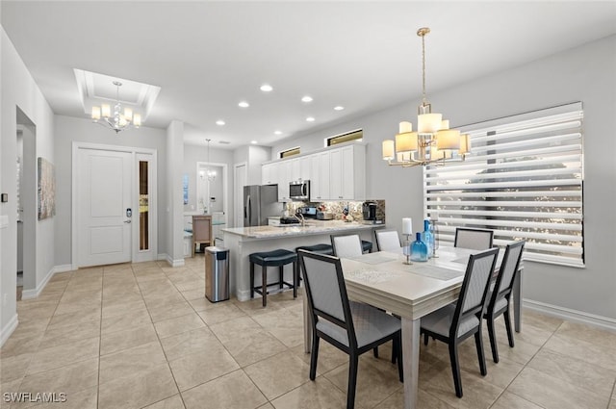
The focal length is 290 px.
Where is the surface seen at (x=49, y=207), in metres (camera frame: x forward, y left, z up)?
(4.63, 4.12, -0.05)

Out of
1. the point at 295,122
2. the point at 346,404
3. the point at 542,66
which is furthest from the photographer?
the point at 295,122

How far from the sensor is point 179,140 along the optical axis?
575 centimetres

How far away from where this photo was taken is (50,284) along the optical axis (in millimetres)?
4539

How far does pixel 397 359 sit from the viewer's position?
232cm

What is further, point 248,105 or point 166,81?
point 248,105

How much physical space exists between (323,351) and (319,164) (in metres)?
4.13

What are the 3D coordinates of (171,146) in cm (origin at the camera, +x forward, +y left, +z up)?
(581, 273, 116)

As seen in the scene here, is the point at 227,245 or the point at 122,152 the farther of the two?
the point at 122,152

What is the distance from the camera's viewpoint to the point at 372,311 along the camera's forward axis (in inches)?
85.2

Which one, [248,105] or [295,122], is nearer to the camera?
[248,105]

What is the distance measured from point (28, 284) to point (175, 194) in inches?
98.1

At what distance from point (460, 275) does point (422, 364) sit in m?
0.79

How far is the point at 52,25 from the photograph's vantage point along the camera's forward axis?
2.63 metres

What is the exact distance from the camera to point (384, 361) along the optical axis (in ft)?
7.79

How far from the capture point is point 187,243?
6.88 metres

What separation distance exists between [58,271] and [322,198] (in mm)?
5087

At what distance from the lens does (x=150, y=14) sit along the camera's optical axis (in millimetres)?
2482

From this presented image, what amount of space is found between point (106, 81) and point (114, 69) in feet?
3.54

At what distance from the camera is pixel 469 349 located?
254 centimetres

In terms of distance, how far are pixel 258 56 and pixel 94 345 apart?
3275mm

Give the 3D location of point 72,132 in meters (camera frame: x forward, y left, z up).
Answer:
(5.49, 4.45, 1.36)

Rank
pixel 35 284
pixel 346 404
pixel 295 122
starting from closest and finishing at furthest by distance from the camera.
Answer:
pixel 346 404
pixel 35 284
pixel 295 122
